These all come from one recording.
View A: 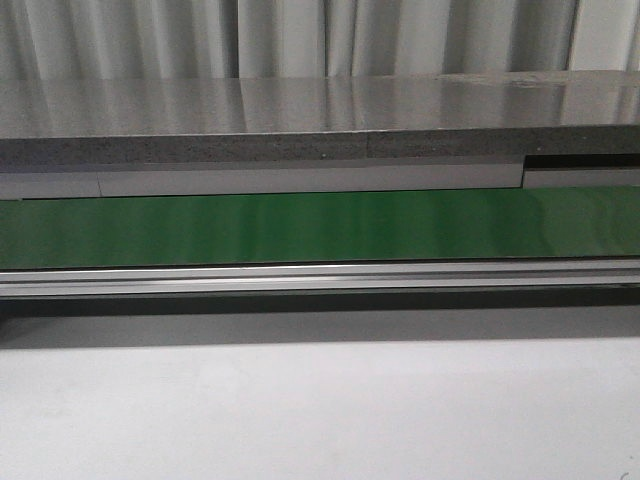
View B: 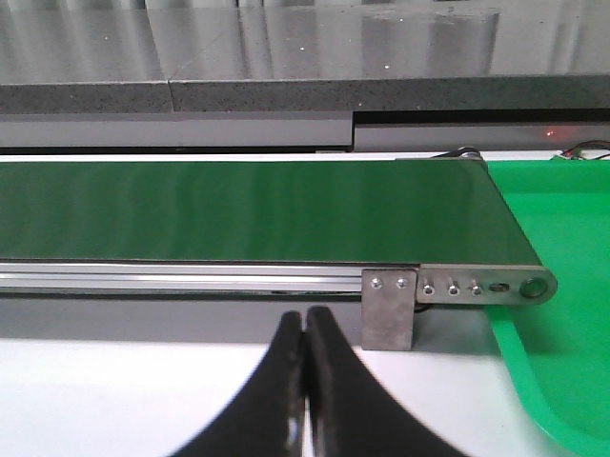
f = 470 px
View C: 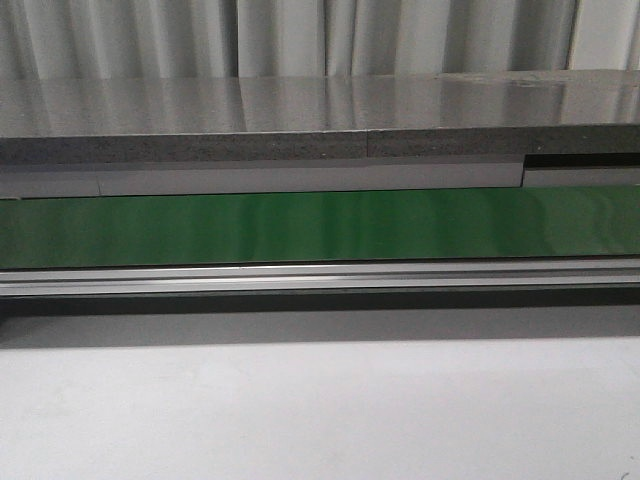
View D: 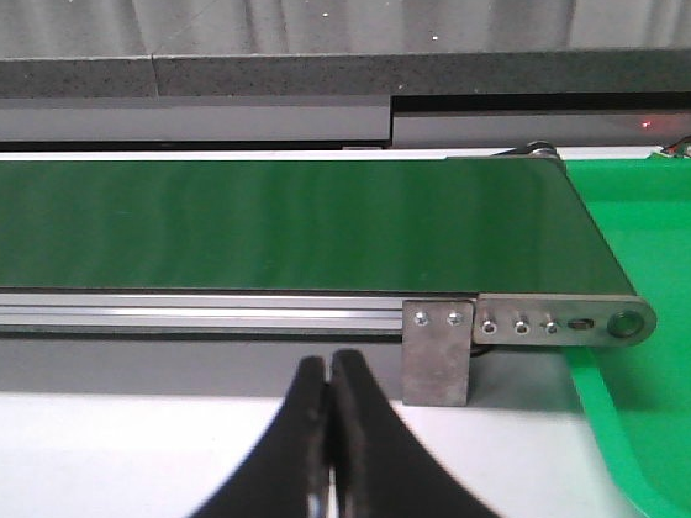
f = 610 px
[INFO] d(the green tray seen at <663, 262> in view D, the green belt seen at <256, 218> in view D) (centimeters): 28
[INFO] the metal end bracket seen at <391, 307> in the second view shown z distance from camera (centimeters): 30
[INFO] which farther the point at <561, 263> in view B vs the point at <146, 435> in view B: point at <561, 263> in view B
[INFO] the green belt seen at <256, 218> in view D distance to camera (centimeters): 35
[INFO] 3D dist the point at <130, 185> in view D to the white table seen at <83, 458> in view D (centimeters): 17
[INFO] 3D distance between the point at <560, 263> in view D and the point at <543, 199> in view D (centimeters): 7
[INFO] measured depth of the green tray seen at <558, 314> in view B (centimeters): 34
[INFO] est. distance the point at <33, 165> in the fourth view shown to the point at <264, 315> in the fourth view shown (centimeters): 23
